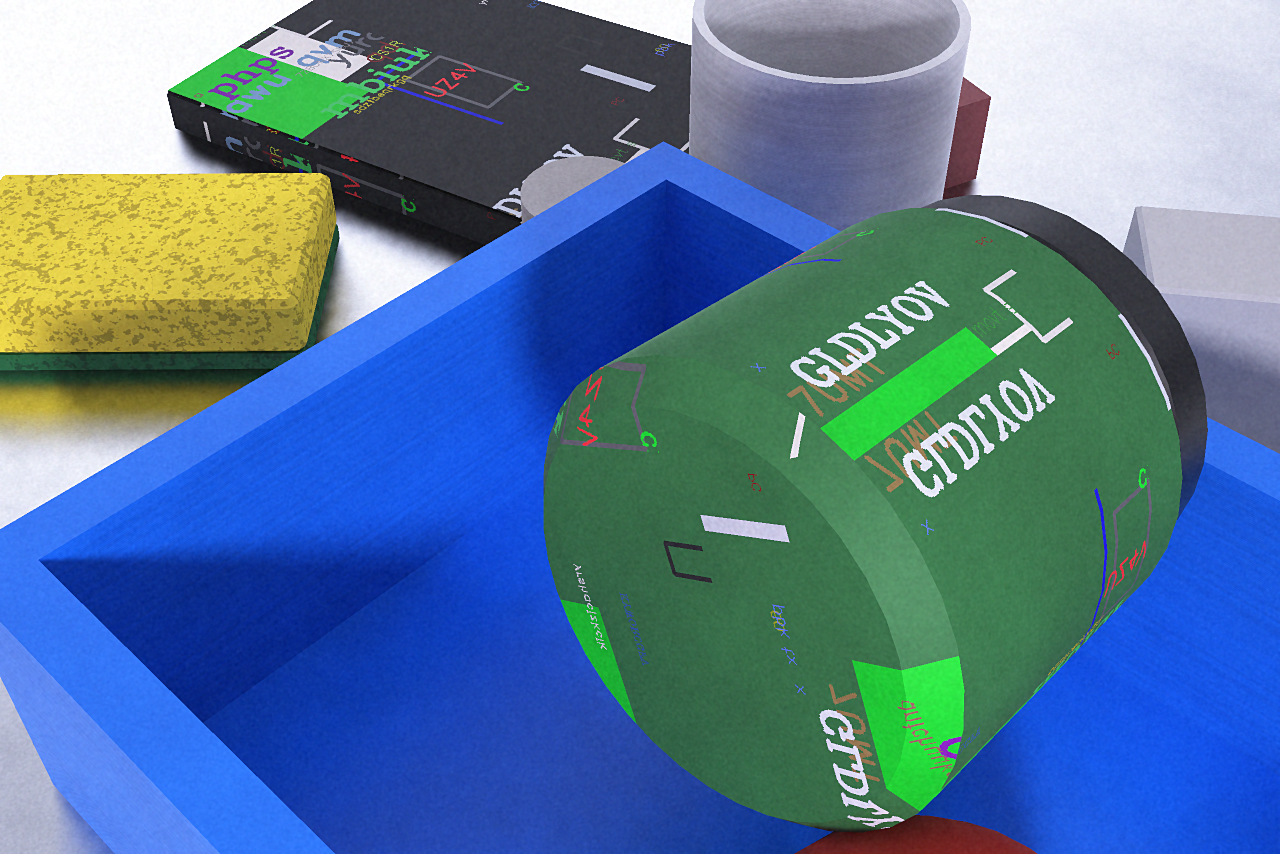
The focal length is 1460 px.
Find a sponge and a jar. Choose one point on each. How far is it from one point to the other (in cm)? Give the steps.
Sponge: pixel (163, 269), depth: about 42.3 cm
Jar: pixel (873, 502), depth: about 20.8 cm
Difference across the image: about 18.0 cm
Depth difference = 42.3 - 20.8 = 21.5 cm
Straight-line distance = sqrt(difference across the image^2 + depth difference^2) = sqrt(18.0^2 + 21.5^2) = 28.0 cm
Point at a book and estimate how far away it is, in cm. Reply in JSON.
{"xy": [440, 100], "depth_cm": 51.0}
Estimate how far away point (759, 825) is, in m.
0.316
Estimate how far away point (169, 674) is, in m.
0.319
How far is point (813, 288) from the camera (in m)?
0.241
